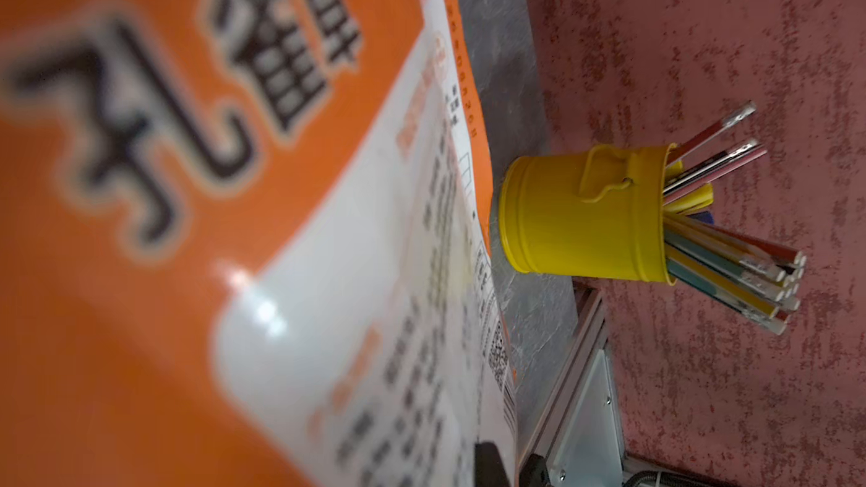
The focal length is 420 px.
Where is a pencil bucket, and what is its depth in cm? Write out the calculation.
Location: (581, 204)
Opposite edges: (583, 153), (583, 275)
Size in the image = 275 − 153 = 122 px
Physical size ≈ 8.2 cm
Distance = focal length × physical size ÷ size in the image = 420 × 8.2 ÷ 122 = 28.2 cm
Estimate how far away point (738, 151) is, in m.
0.300
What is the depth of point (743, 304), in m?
0.235
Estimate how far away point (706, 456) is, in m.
0.555
